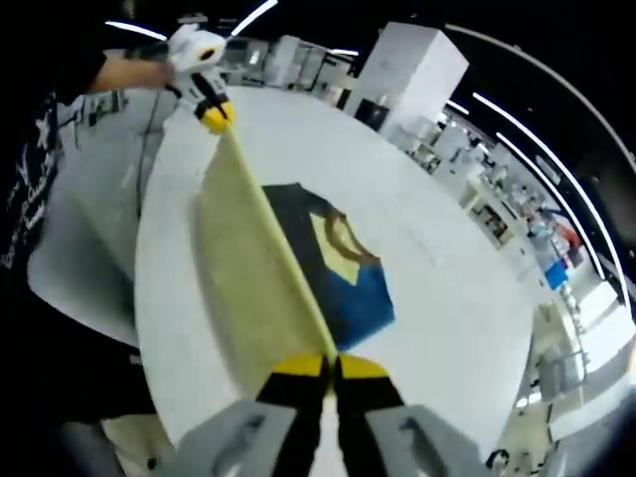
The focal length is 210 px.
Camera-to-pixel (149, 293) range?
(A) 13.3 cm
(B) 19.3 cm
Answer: B
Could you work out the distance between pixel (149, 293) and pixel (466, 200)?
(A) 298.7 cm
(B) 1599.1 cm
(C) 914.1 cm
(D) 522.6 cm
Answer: A
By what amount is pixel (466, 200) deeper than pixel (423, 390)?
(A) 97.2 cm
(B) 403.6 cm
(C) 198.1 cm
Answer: C
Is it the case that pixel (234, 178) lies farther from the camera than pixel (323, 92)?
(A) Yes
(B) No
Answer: B
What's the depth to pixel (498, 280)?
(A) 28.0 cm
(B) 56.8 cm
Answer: B
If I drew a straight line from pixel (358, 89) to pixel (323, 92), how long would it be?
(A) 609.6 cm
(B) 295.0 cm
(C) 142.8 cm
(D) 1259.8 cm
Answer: B
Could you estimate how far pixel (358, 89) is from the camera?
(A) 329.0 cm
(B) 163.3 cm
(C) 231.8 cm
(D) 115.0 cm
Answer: C
